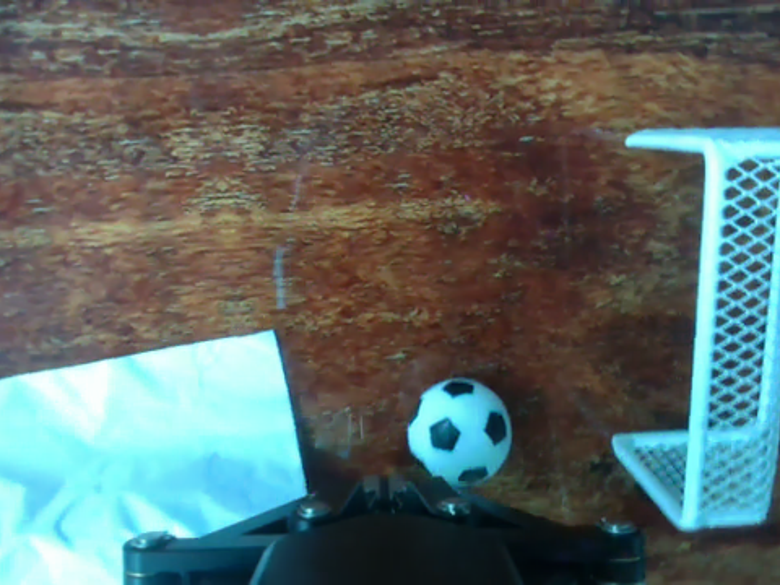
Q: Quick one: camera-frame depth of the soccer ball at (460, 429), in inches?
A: roughly 9.5 in
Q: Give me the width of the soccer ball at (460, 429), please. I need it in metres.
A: roughly 0.035 m
